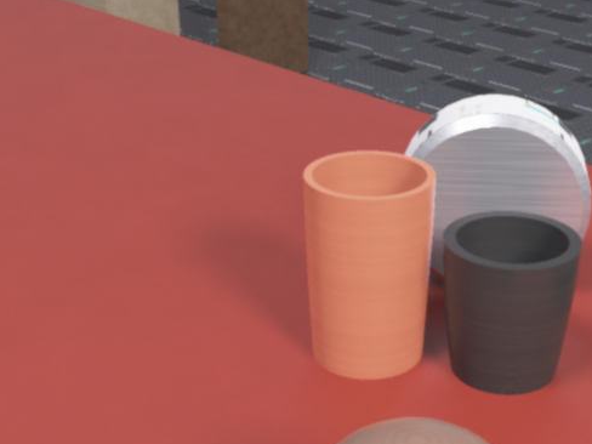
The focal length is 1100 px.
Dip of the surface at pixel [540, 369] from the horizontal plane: 82 deg
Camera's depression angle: 24 deg
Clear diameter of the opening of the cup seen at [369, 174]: 4.4 cm
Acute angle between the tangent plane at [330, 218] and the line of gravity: 1 deg
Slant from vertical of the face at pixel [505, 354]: 7 deg
